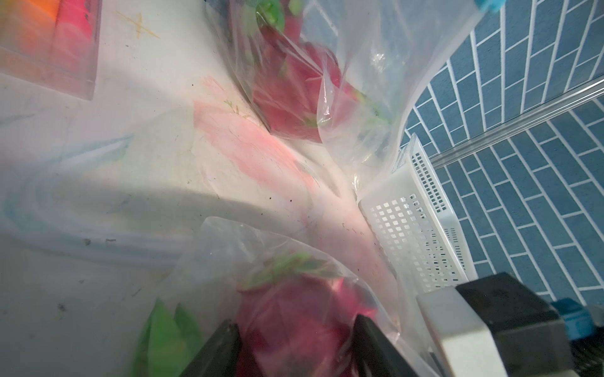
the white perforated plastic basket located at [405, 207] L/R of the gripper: right
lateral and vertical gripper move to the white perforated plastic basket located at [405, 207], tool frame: 0.17m to the right, then 0.06m down
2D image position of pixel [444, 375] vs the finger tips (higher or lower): lower
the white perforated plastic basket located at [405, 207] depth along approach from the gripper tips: 0.22m
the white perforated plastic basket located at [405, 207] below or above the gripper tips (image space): above
